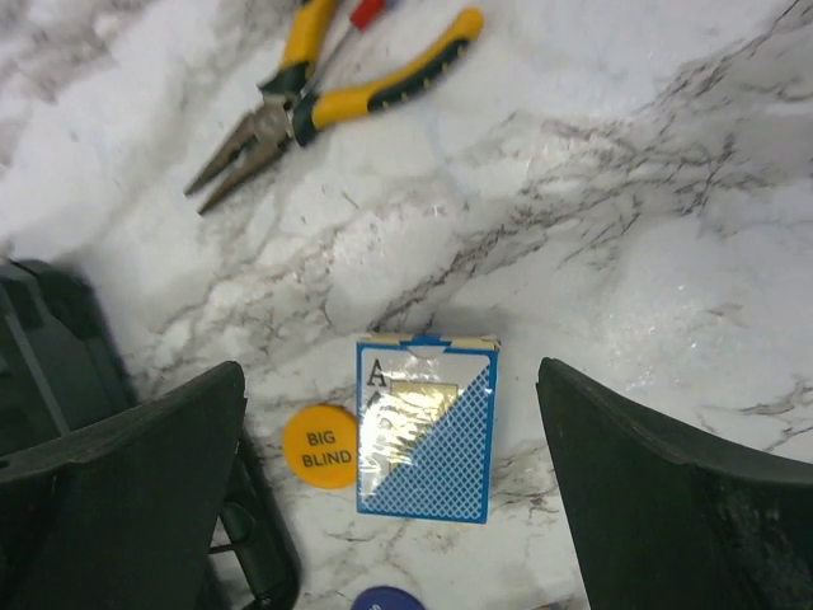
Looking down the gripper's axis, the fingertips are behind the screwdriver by 153mm.
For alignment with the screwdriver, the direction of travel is left.
